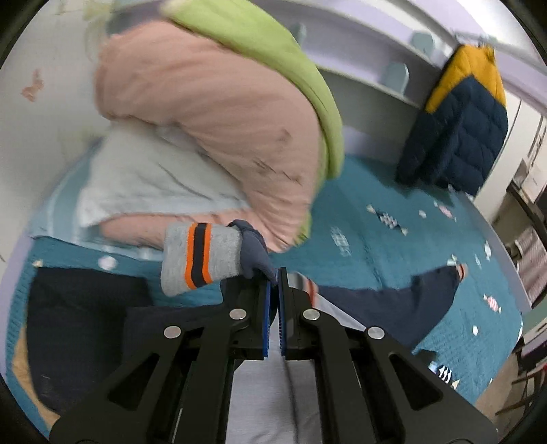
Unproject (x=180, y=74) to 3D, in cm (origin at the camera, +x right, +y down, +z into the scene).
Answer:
(-13.4, -21.2, 22.5)

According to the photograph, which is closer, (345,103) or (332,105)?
(332,105)

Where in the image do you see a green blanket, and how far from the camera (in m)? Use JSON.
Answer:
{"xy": [274, 44], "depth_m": 0.268}

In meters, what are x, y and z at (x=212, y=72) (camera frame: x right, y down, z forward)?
(-0.087, -0.212, 0.234)

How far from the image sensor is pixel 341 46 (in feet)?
1.85

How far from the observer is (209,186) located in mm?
348

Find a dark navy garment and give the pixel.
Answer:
(79,324)

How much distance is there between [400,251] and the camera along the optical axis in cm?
55.3

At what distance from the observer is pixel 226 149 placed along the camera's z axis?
1.004 ft

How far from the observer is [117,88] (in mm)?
226

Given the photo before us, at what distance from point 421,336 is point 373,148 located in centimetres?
87.3

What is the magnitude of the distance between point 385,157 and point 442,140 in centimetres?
40.5

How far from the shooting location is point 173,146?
1.035 ft

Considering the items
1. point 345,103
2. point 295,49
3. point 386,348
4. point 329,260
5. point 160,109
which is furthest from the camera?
point 345,103

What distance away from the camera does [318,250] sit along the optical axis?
0.50 metres

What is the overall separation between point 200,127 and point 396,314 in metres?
0.55

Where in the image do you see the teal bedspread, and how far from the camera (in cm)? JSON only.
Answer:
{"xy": [393, 239], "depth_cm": 58.4}

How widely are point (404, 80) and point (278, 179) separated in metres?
0.79

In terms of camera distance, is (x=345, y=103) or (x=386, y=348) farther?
(x=345, y=103)

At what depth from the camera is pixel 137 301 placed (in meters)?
0.29

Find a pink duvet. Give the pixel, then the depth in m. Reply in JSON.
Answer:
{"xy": [222, 120], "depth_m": 0.271}
